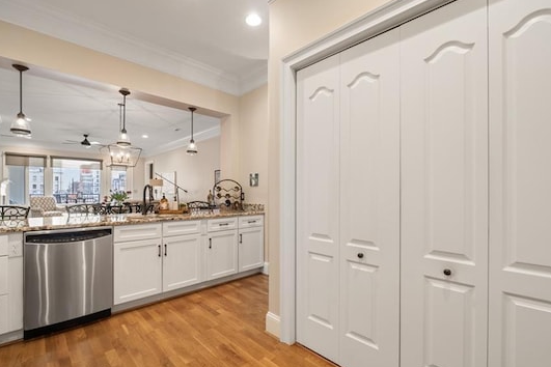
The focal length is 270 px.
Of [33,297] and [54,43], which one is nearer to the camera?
[33,297]

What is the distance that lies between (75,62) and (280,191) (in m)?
2.58

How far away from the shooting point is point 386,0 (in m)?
1.58

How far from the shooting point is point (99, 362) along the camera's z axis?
1741 millimetres

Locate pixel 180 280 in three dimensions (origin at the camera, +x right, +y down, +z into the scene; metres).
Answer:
(-1.10, 1.12, 2.94)

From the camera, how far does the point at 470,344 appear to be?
52.2 inches

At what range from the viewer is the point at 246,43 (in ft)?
10.8

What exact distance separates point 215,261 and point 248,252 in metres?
0.57

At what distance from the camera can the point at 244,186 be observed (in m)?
4.37

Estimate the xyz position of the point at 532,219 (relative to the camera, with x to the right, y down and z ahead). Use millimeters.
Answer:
(1092, 157, 1204)

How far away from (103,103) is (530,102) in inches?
227

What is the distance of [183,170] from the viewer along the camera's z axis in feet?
27.2

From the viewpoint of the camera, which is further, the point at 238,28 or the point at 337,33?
the point at 238,28

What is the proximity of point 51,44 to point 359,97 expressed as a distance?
9.91 ft

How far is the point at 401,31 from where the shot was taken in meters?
1.60

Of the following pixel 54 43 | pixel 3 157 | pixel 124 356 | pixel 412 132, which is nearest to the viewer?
pixel 412 132

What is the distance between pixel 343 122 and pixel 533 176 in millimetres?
973

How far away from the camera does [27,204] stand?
27.3 feet

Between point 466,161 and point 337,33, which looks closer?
point 466,161

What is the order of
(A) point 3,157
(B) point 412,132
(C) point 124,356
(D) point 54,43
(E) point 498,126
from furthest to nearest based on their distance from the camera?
(A) point 3,157 → (D) point 54,43 → (C) point 124,356 → (B) point 412,132 → (E) point 498,126

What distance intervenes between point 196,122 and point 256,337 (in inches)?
210

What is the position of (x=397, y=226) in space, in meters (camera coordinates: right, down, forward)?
(0.70, 0.25, 1.57)

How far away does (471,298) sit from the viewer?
133cm
